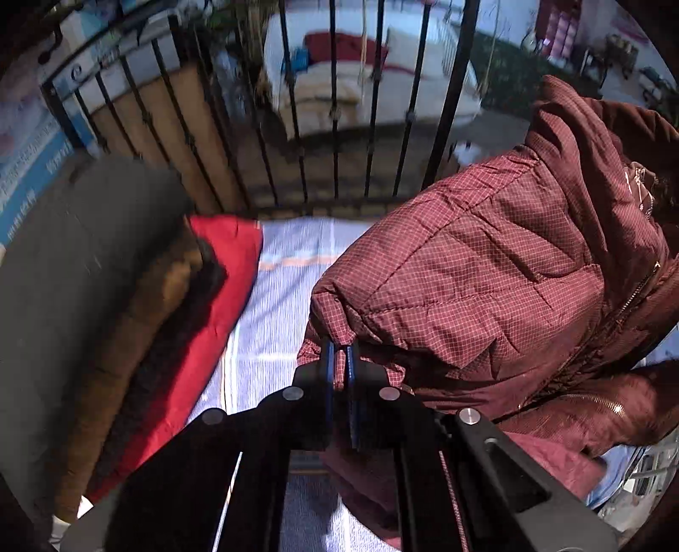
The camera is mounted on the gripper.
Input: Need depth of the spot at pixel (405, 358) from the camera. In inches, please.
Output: About 5.2 inches.
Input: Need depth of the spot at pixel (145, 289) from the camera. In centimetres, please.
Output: About 20.8 centimetres.
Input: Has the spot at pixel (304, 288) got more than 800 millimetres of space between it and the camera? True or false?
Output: False.
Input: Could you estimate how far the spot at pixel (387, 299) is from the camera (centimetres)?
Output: About 12.6 centimetres.
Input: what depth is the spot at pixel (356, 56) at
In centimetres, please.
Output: About 106.9 centimetres.
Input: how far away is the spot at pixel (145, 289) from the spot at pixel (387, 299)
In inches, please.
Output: About 9.1 inches.
